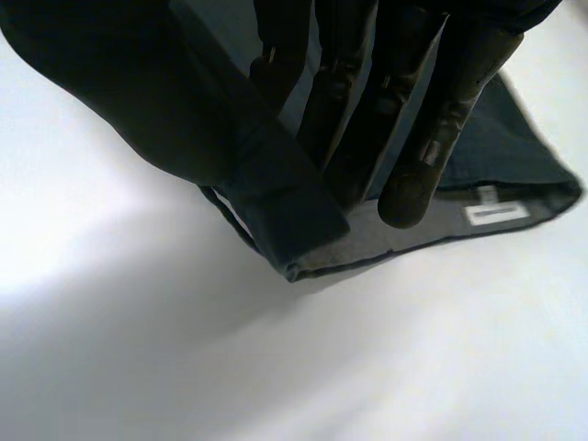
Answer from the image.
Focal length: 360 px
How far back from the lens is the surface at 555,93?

about 51.3 cm

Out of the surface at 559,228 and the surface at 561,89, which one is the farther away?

the surface at 561,89

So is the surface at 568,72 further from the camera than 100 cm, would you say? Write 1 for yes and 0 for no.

0

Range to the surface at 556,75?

about 53.2 cm

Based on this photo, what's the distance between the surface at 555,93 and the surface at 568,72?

about 7.4 cm

